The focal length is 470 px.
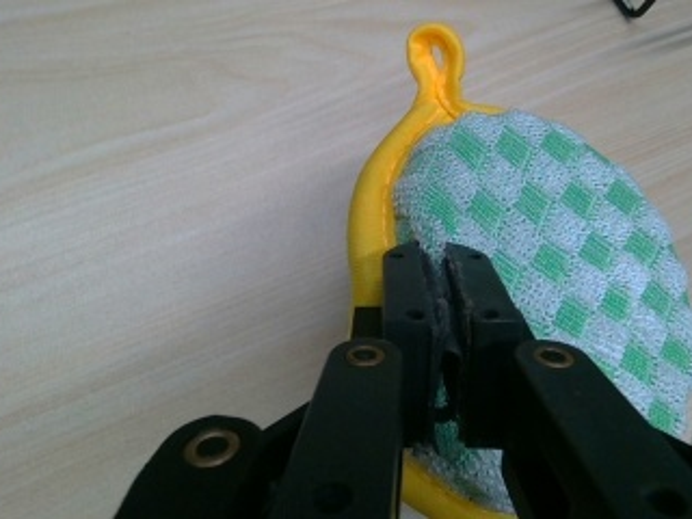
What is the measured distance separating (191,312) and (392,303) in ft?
0.323

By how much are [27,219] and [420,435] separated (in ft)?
0.499

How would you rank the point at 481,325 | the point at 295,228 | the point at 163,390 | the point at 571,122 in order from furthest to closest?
the point at 571,122 → the point at 295,228 → the point at 163,390 → the point at 481,325

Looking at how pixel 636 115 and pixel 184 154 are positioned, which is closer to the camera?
pixel 184 154

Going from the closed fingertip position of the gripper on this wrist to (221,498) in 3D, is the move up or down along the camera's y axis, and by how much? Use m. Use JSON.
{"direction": "down", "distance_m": 0.019}

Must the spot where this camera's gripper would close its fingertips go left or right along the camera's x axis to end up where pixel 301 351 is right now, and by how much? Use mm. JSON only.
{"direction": "left", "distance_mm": 35}

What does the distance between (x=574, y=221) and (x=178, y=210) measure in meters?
0.133

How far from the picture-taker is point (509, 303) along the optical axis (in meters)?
0.084

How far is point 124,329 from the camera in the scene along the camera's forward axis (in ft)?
0.520

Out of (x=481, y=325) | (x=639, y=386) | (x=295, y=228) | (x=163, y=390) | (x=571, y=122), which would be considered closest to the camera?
(x=481, y=325)

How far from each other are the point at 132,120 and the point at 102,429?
4.26 inches

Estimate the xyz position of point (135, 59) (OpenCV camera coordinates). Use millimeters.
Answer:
(-81, -77, 189)

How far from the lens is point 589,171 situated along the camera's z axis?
148 millimetres

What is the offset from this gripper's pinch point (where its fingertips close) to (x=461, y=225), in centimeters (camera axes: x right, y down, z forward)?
(1.0, -1.6, 1.1)

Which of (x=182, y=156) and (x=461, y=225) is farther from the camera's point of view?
(x=182, y=156)

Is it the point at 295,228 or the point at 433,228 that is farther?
the point at 295,228

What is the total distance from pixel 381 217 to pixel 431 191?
0.050 ft

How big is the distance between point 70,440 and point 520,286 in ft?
0.454

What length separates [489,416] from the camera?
0.079 m

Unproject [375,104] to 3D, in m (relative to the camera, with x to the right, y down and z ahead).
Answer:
(0.013, -0.065, 0.197)

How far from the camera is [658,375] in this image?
122mm

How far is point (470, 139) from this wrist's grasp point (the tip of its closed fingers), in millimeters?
54

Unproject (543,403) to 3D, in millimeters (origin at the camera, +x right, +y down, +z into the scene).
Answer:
(27, 19, 61)

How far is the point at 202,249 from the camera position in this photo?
0.170 m

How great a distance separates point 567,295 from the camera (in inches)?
4.87

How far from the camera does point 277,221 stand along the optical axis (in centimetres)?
17.6

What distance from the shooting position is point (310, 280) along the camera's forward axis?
0.171 m
